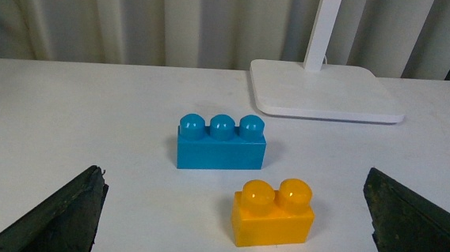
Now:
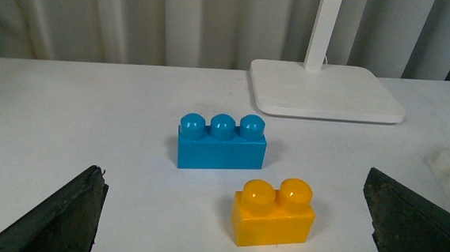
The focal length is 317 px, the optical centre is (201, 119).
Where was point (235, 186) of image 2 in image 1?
[235, 187]
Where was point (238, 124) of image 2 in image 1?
[237, 124]
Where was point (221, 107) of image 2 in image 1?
[220, 108]
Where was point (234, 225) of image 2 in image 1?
[234, 226]
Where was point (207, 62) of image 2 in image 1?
[206, 63]
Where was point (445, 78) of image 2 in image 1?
[445, 78]
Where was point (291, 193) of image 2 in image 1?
[291, 194]
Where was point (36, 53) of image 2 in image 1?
[36, 54]
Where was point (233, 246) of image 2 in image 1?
[232, 247]
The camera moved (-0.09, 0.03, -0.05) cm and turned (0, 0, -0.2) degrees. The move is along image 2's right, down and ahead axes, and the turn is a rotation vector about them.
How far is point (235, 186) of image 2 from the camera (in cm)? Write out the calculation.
Same point in image 1: (235, 187)
Lens distortion: small
Without the rotation = (235, 187) rotated by (0, 0, 0.2) degrees = (235, 187)
Parallax in y = 187 - 186 = 1 px, too small to triangulate
Estimated depth ≈ 33.6 cm
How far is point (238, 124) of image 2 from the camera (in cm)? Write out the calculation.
Same point in image 1: (237, 124)
Lens distortion: small
Without the rotation = (237, 124) rotated by (0, 0, 0.2) degrees = (237, 124)
Parallax in x = 237 - 238 = -1 px, too small to triangulate
Estimated depth ≈ 43.6 cm
